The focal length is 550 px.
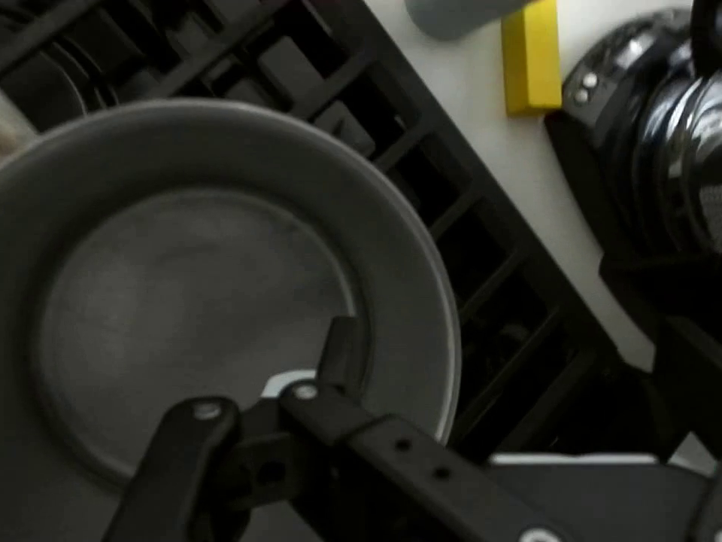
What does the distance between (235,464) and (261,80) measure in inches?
10.72

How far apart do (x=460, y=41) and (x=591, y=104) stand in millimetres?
98

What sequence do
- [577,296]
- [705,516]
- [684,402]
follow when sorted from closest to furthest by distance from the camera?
[705,516]
[684,402]
[577,296]

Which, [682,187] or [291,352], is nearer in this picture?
[291,352]

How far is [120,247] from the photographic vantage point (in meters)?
0.276

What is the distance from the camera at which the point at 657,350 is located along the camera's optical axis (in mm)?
154

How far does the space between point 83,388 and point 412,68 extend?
245 mm

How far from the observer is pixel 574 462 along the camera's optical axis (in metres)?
0.094

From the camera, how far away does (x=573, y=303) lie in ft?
1.218

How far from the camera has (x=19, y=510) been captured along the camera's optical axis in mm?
221

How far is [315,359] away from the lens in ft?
1.008

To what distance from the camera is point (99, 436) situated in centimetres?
27.7

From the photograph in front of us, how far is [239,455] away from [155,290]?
0.192m

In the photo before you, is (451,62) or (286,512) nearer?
(286,512)

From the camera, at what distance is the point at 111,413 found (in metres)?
0.279

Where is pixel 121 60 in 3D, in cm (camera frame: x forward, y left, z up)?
(31.6, 13.1, 11.6)

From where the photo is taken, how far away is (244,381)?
0.975ft

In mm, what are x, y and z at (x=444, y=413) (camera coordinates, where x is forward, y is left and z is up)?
(241, -37, -63)

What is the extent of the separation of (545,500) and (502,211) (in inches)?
11.16

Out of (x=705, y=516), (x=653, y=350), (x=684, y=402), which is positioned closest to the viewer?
(x=705, y=516)

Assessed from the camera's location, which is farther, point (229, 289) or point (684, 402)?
point (229, 289)

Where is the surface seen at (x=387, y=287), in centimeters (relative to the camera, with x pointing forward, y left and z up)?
(28.0, -1.4, -0.8)

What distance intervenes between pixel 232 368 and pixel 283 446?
0.190 m
